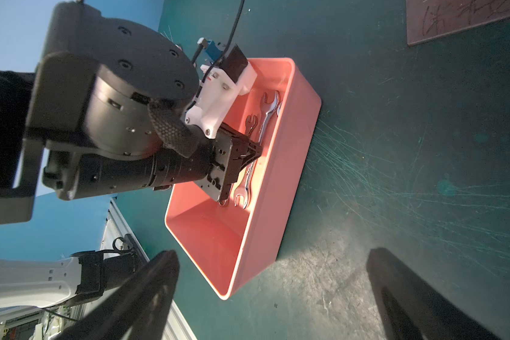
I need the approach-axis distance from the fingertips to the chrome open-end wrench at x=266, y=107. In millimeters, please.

about 245 mm

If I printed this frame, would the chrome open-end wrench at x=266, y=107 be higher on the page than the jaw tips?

yes

